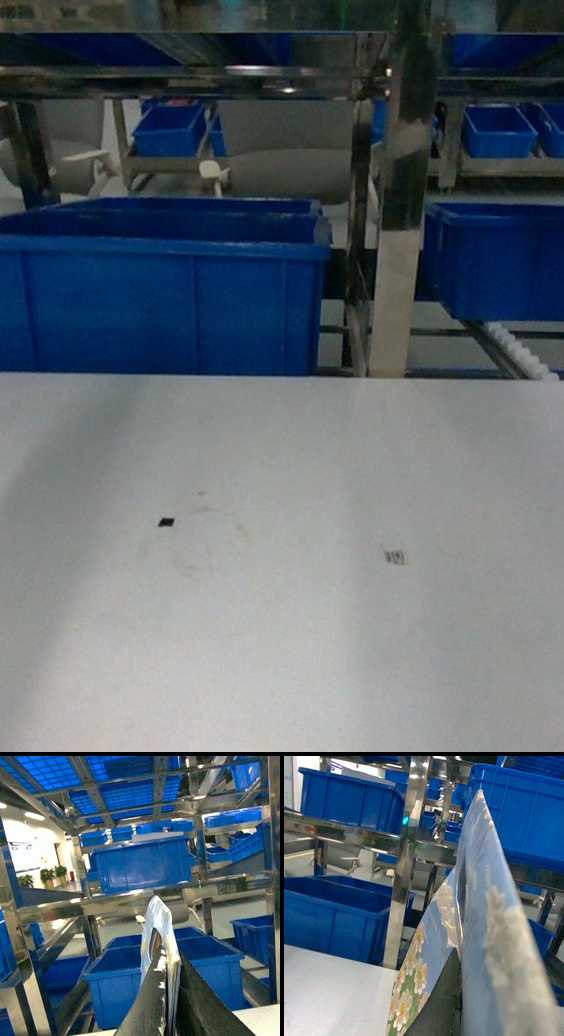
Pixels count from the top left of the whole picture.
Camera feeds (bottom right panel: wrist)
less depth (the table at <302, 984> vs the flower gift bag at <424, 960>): flower gift bag
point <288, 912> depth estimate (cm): 72.2
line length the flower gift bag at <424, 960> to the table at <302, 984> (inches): 20.7
